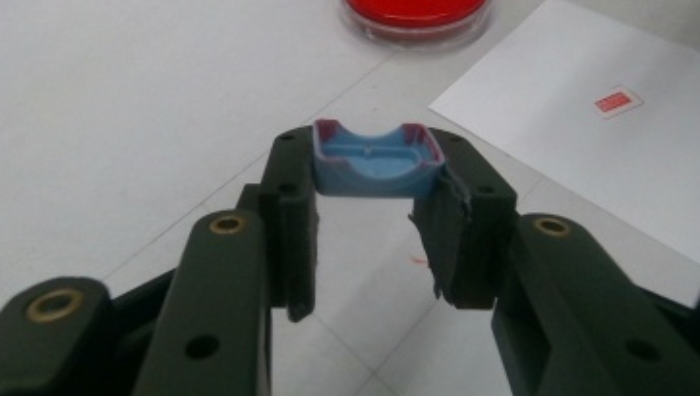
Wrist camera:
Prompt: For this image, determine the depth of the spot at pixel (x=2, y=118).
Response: Depth: 19.8 centimetres.

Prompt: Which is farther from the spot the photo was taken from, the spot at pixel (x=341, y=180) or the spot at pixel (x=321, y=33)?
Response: It would be the spot at pixel (x=321, y=33).

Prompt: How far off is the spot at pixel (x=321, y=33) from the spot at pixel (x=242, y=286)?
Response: Close to 19.0 centimetres.

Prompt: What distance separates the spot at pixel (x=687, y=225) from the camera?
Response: Roughly 15.1 centimetres from the viewpoint.

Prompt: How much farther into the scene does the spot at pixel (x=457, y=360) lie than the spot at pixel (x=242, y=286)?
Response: 7.1 centimetres behind.

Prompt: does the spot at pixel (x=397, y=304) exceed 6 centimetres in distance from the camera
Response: yes

